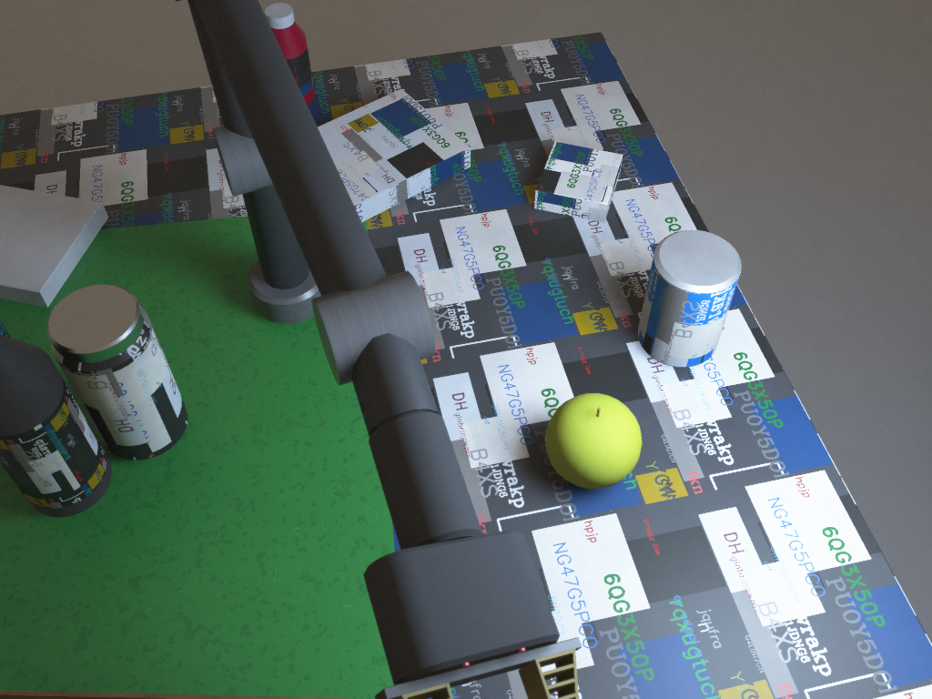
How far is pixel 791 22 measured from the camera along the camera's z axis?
2602mm

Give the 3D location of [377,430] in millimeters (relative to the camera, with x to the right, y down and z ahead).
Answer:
(-51, 46, 546)

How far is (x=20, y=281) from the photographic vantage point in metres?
0.914

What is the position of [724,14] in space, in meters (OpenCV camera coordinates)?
(0.713, -0.923, 2.628)

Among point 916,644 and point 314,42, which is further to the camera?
point 314,42

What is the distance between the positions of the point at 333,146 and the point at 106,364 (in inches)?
16.18

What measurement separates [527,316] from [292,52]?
41.4 centimetres

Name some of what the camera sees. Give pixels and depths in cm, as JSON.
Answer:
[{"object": "jar", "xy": [117, 370], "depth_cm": 71.9}]

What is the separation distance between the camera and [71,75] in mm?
2475

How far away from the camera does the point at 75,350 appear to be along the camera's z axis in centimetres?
69.9

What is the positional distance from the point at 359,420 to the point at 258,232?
18.7 centimetres

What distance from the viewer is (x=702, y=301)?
800mm

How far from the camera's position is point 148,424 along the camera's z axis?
77.9 cm

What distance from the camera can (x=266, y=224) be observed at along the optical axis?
2.700ft

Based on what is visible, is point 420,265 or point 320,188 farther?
point 420,265

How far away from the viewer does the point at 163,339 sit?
0.898 meters

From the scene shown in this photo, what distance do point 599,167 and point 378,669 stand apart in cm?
56.3

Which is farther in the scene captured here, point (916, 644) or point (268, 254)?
point (268, 254)
